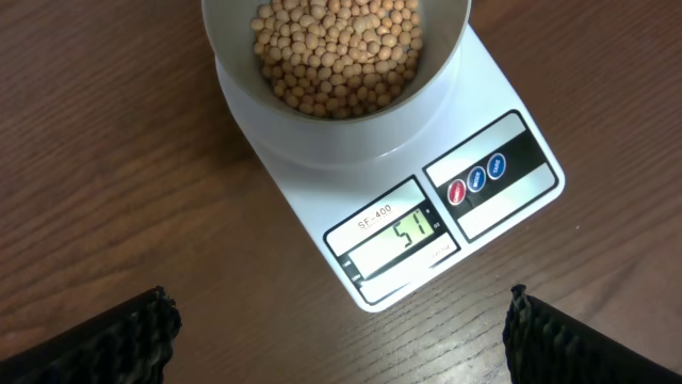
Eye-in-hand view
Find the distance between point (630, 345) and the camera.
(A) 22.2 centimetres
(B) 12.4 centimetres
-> (A)
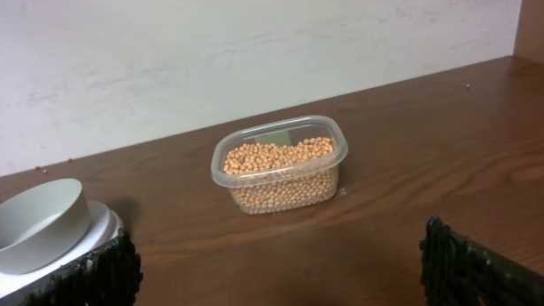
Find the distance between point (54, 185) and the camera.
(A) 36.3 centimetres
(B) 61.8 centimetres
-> (A)
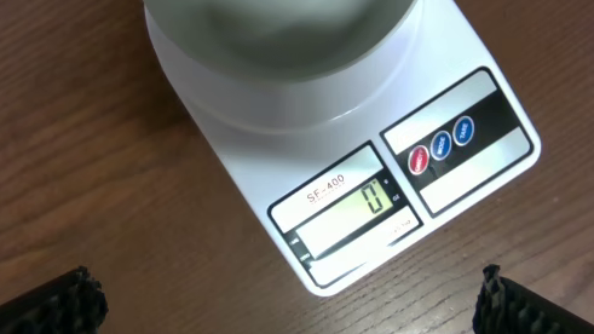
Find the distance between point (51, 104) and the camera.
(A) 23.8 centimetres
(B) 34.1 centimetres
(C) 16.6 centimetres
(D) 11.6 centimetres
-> (A)
